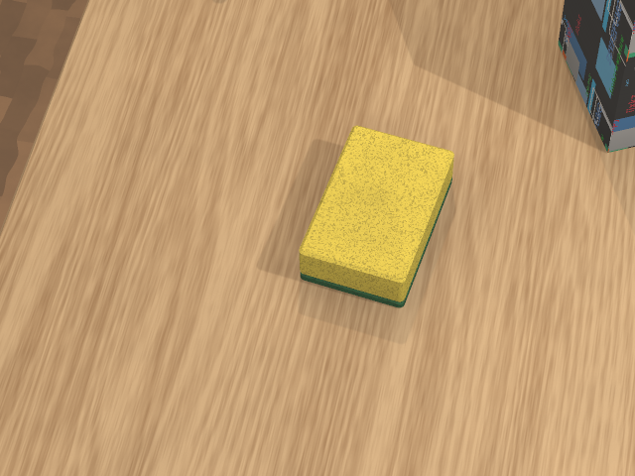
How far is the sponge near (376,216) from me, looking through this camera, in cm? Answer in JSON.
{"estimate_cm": 101}

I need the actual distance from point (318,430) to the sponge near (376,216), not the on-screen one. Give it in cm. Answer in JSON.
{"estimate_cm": 14}

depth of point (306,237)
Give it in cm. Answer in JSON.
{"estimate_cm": 101}

